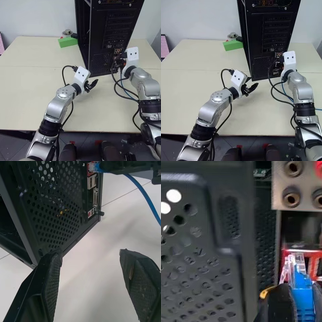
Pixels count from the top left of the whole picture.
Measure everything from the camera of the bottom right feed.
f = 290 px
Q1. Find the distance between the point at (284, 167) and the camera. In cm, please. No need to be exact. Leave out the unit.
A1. 10

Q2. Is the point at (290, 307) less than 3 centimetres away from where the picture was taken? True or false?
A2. false

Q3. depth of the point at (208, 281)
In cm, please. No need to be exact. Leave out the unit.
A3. 14

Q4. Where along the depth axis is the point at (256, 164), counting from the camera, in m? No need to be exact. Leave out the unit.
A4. 0.11

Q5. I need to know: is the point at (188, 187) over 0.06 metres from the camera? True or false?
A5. true

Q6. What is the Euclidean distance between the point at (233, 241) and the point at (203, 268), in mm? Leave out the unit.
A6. 23

